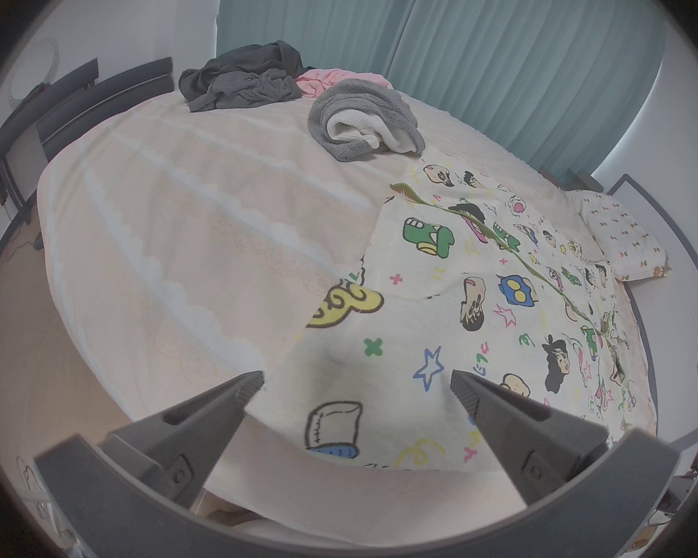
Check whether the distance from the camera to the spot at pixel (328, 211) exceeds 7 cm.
Yes.

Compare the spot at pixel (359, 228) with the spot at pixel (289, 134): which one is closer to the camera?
The spot at pixel (359, 228) is closer to the camera.

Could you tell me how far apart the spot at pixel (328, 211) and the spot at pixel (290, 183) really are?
Approximately 5.0 cm.

